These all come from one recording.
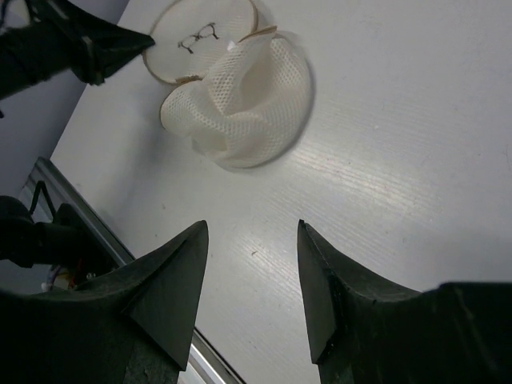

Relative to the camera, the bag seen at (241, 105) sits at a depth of fourteen inches.
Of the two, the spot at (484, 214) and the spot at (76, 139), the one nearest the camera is the spot at (484, 214).
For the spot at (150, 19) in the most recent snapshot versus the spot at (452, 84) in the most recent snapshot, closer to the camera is the spot at (452, 84) in the most recent snapshot.
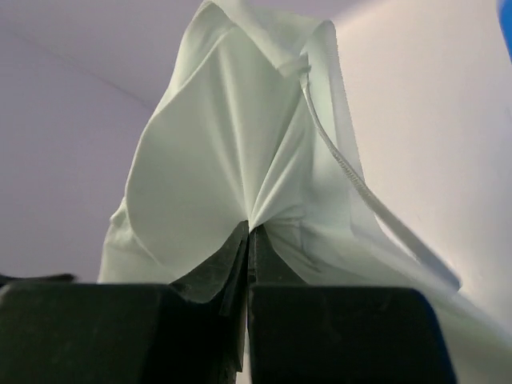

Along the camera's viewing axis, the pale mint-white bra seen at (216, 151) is six inches out.
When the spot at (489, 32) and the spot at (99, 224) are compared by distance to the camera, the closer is the spot at (489, 32).
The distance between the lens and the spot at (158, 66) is thirty-two inches.
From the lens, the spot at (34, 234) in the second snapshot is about twenty-eight inches away.
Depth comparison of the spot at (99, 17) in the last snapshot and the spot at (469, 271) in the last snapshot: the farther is the spot at (99, 17) in the last snapshot.
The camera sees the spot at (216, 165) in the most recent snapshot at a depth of six inches.
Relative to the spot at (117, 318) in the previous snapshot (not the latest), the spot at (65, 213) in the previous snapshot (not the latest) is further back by nineteen inches.
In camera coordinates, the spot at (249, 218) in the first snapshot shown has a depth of fourteen inches.
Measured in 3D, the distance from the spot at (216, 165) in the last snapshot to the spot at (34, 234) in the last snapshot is thirty inches.
